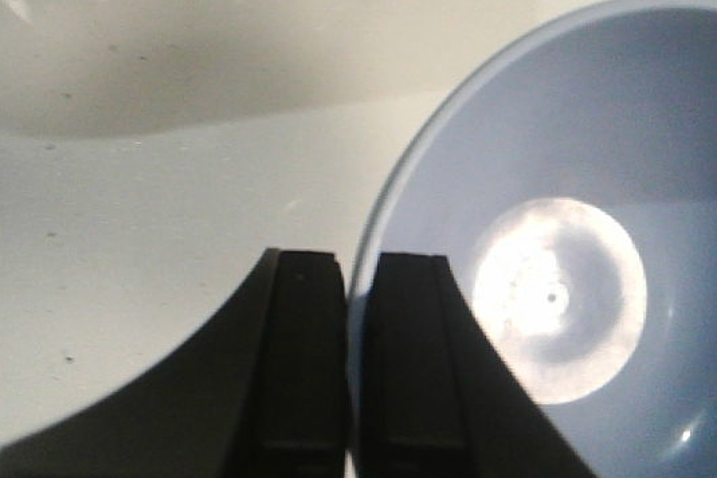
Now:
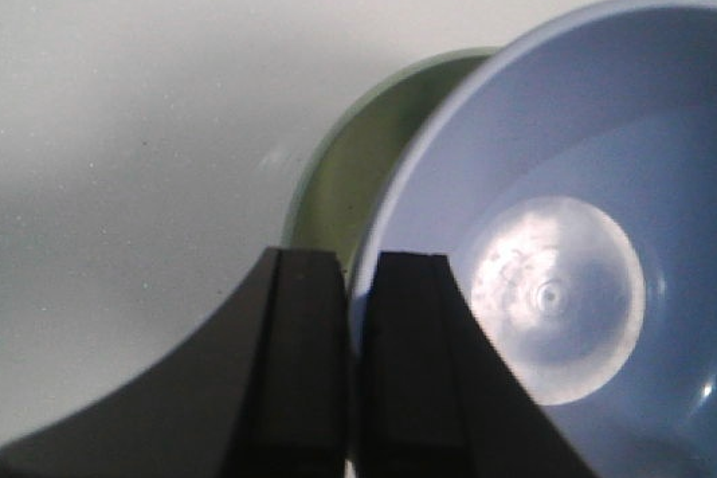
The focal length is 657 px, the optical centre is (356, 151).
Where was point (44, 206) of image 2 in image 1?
hidden
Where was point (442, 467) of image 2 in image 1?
on the gripper
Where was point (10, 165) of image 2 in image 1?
hidden
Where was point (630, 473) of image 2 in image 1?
out of view
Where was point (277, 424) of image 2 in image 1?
on the gripper
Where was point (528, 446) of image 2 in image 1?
on the gripper
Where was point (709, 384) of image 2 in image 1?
out of view
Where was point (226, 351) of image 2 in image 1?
on the gripper
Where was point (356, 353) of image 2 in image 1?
on the gripper
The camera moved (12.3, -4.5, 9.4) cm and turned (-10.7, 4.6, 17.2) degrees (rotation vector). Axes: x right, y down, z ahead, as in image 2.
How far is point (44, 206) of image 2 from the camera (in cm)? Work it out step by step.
Match in image 1: hidden, so can't triangulate
Depth by eye ≈ 21.7 cm
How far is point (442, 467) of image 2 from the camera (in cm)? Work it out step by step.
Match in image 1: it moves with the camera, so can't triangulate
Depth by eye ≈ 7.2 cm
